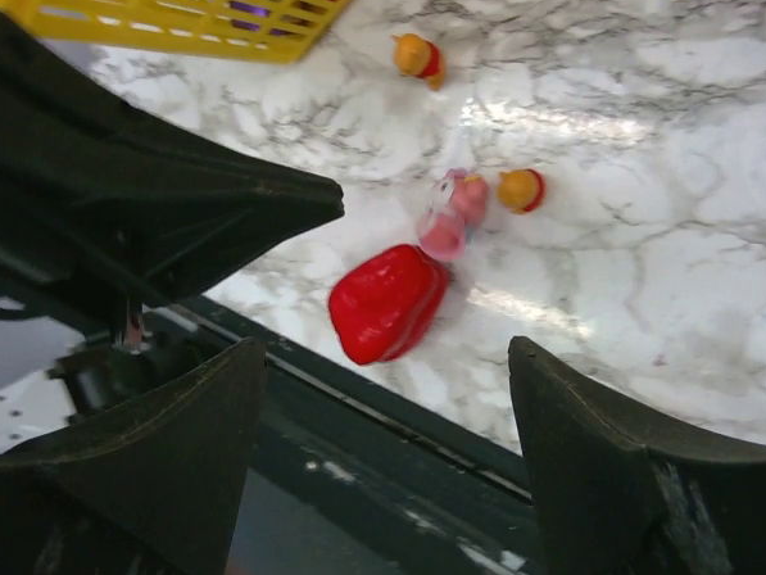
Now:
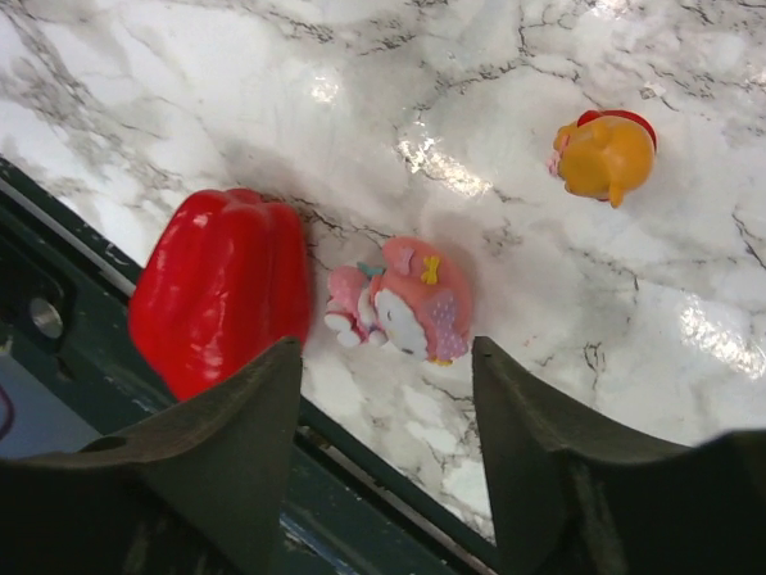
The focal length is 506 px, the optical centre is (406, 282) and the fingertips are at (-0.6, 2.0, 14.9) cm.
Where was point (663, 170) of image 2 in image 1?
[559, 192]
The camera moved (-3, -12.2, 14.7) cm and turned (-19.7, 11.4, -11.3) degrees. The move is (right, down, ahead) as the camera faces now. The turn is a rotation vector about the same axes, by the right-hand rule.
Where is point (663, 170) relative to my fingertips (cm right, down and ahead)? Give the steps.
Match in image 1: (559, 192)
Lens distortion: small
Without the rotation = (559, 192) rotated by (19.7, -11.4, 11.3) degrees = (499, 28)
Parallax in x = 499 − 663 = -164 px
Pixels from centre = 499 − 406 = 93 px
Depth = (focal length × move right − pixels from centre × move ahead) / parallax = (506 × (-3) − 93 × 14.7) / (-164) = (-1518 − 1367.1) / (-164) = -2885.1 / (-164) = 17.6 cm
Right of the camera ≈ 9.1 cm
Down from the camera ≈ -4.0 cm
From the fingertips = (right, down, depth) − fingertips = (9.1, -4.0, 17.6) − (-0.6, 2.0, 14.9) = (9.7, -6.0, 2.7) cm
Is that point where the fingertips would close? no
